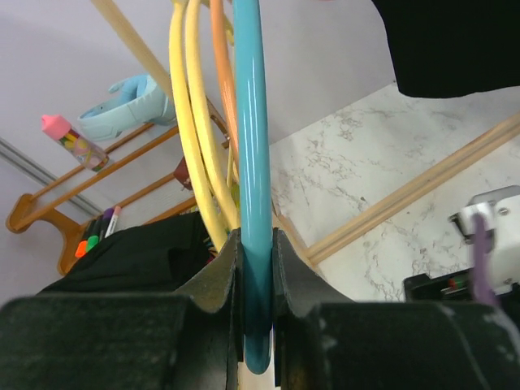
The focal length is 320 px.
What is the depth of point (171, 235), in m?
0.499
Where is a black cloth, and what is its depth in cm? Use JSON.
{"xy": [156, 256], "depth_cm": 44.5}
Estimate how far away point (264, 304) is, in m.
0.115
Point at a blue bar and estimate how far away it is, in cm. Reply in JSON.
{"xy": [252, 105], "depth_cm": 11.5}
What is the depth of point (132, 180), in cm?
97.1
